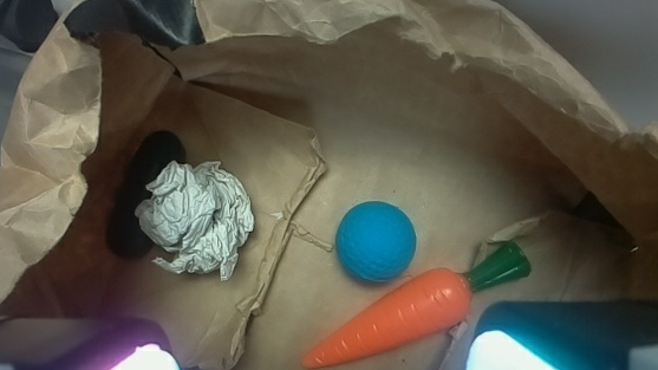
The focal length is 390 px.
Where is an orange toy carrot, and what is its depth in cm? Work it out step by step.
Position in the image: (395, 317)
Edge pixels: (303, 361), (527, 259)
Size in the image = √((527 − 303)² + (361 − 259)²) = 246 px
Actual size ≈ 12.5 cm
Depth = focal length × actual size ÷ size in the image = 390 × 12.5 ÷ 246 = 19.8 cm
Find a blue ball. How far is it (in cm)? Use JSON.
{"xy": [376, 241], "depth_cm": 18.3}
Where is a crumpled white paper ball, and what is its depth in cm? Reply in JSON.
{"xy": [195, 218], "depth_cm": 17.7}
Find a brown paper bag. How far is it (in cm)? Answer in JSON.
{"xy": [437, 45], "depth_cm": 12.9}
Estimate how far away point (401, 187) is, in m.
0.216
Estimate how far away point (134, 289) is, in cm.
21.9
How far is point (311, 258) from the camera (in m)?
0.217
